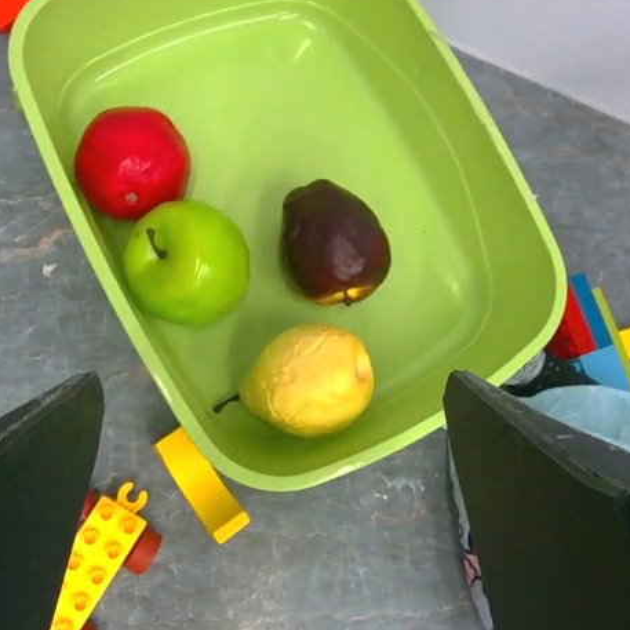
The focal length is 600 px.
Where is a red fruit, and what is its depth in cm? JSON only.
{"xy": [131, 163], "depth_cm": 36.4}
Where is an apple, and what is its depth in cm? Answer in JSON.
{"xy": [184, 257], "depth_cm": 35.4}
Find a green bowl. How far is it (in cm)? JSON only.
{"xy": [302, 76], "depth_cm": 47.7}
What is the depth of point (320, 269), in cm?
38.5
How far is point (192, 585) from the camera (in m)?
0.385
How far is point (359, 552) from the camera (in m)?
0.420
